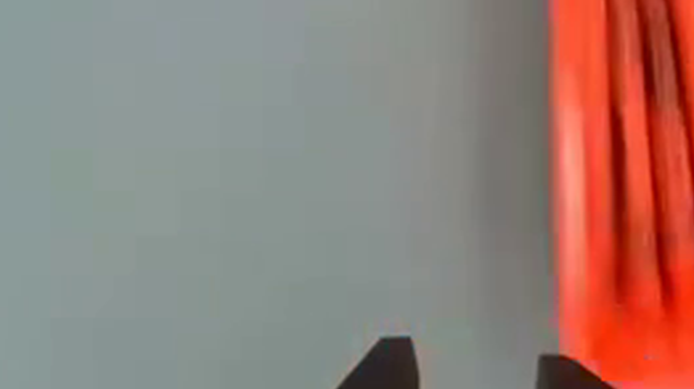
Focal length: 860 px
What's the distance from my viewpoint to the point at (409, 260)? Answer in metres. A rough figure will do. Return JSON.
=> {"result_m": 0.20}
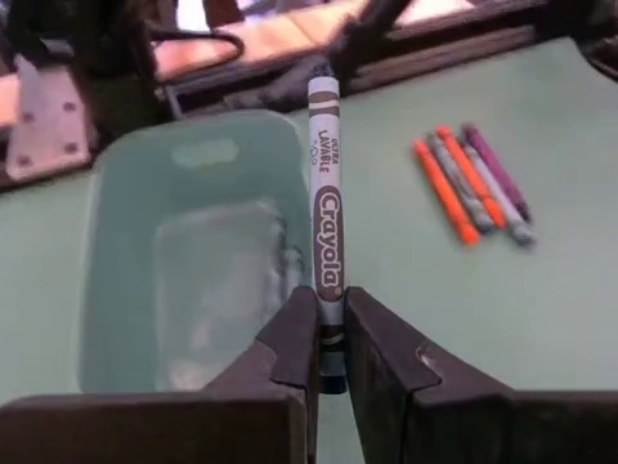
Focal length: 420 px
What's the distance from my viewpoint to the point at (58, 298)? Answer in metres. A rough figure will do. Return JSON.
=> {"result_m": 0.19}
